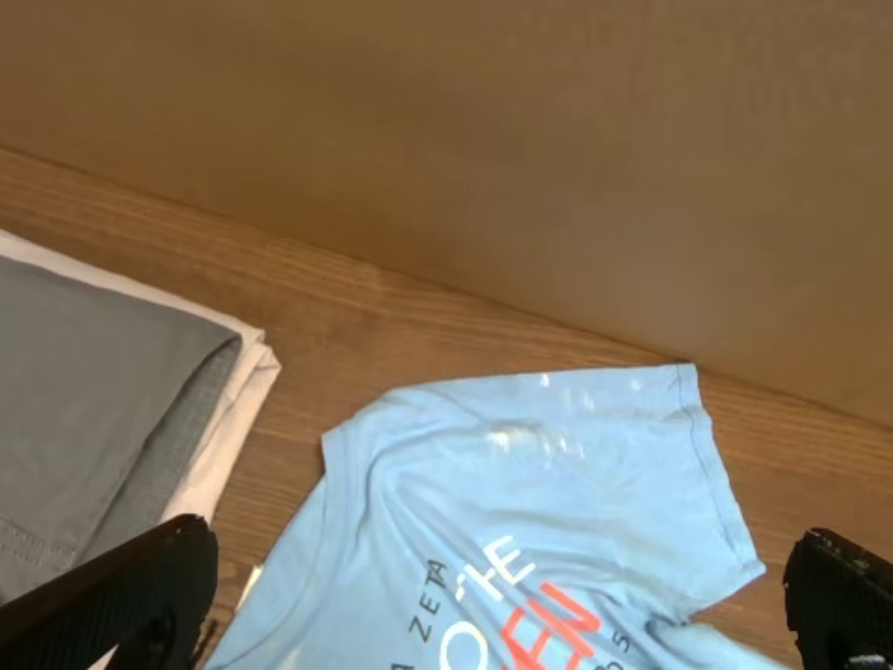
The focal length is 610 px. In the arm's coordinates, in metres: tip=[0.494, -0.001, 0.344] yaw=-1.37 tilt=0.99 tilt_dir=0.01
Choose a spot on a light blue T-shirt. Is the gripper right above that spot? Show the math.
Light blue T-shirt: at (514, 536)
Where the gripper would land: (352, 636)
Offset right in the picture ≈ 0.107 m
Offset up in the picture ≈ 0.069 m
Picture right, in the arm's axes = (cos(yaw), sin(yaw)) = (cos(-1.37), sin(-1.37)) = (0.199, -0.980)
Picture up, in the arm's axes = (-sin(yaw), cos(yaw)) = (0.980, 0.199)
Move = offset right × picture right + offset up × picture up = 0.107 × (0.199, -0.980) + 0.069 × (0.980, 0.199) = (0.089, -0.091) m
Target = tip + move = (0.494, -0.001) + (0.089, -0.091) = (0.583, -0.092) m
Length of the move = √(0.089² + (-0.091)²) = 0.127 m
Lined up (within 0.02 m)? 0.127 ≥ 0.02, so no
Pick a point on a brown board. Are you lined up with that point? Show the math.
Brown board: at (771, 185)
Where the gripper would land: (352, 636)
Offset right in the picture ≈ 0.189 m
Offset up in the picture ≈ 0.229 m
Picture right, in the arm's axes = (cos(yaw), sin(yaw)) = (cos(-1.37), sin(-1.37)) = (0.199, -0.980)
Picture up, in the arm's axes = (-sin(yaw), cos(yaw)) = (0.980, 0.199)
Move = offset right × picture right + offset up × picture up = 0.189 × (0.199, -0.980) + 0.229 × (0.980, 0.199) = (0.262, -0.140) m
Target = tip + move = (0.494, -0.001) + (0.262, -0.140) = (0.756, -0.141) m
Length of the move = √(0.262² + (-0.140)²) = 0.297 m
Lined up (within 0.02 m)? 0.297 ≥ 0.02, so no
